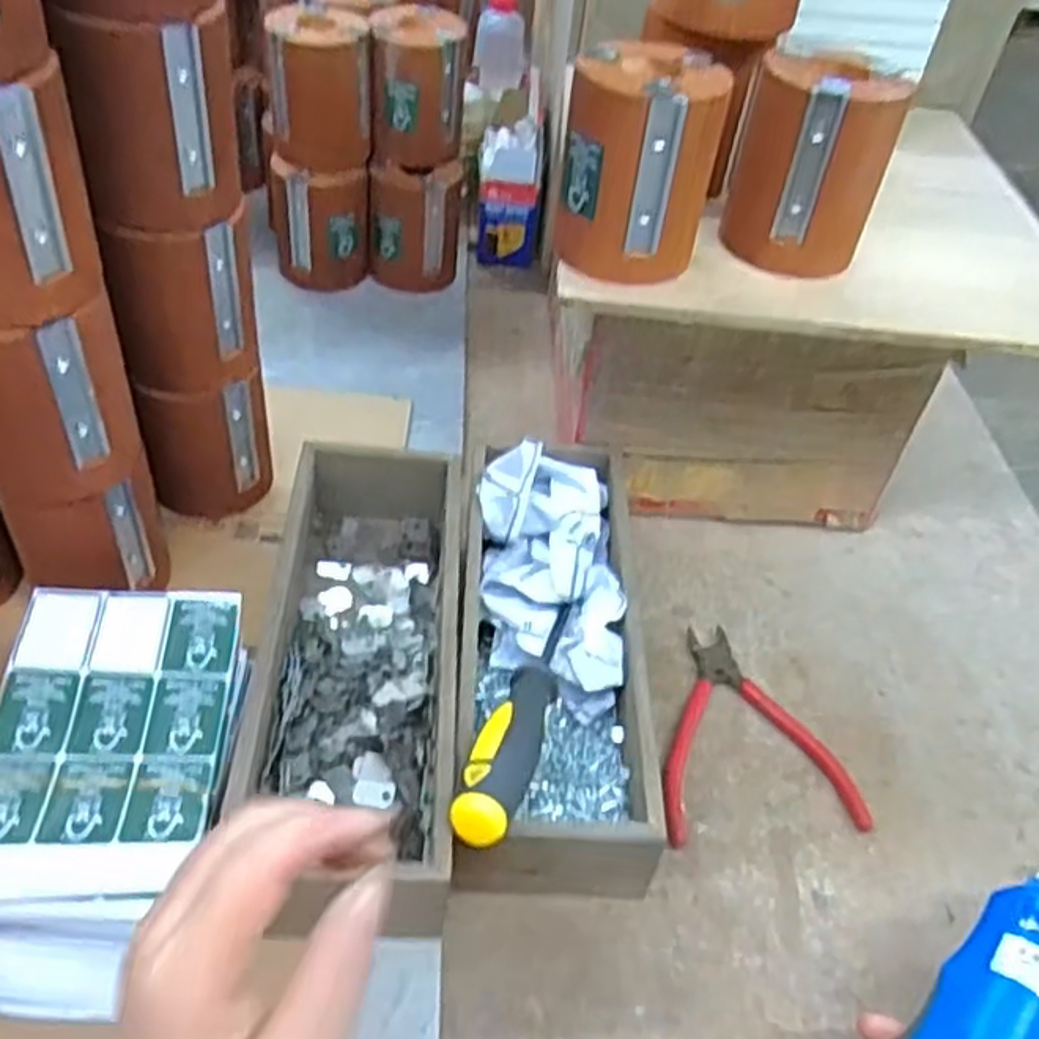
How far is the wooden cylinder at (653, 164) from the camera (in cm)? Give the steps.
Edge pixels: (657, 42), (626, 284)
Real size across the line of sight ≈ 12.9 cm
Size in pixels = √((657 - 626)² + (284 - 42)²) = 244 px
Focal length ≈ 940 px
Distance = focal length · real size / size in pixels = 940 · 12.9 / 244 = 49.7 cm
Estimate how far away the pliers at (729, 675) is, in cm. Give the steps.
Edge pixels: (689, 628), (870, 830)
Real size across the line of sight ≈ 15.9 cm
Size in pixels = √((870 - 689)² + (830 - 628)²) = 271 px
Distance = focal length · real size / size in pixels = 940 · 15.9 / 271 = 55.2 cm
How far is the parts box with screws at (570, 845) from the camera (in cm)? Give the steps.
Edge pixels: (576, 447), (561, 895)
Real size across the line of sight ≈ 25.4 cm
Size in pixels = √((576 - 561)² + (895 - 447)²) = 448 px
Distance = focal length · real size / size in pixels = 940 · 25.4 / 448 = 53.3 cm
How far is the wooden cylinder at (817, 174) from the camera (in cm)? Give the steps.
Edge pixels: (844, 56), (772, 274)
Real size across the line of sight ≈ 12.6 cm
Size in pixels = √((844 - 772)² + (274 - 56)²) = 230 px
Distance = focal length · real size / size in pixels = 940 · 12.6 / 230 = 51.5 cm
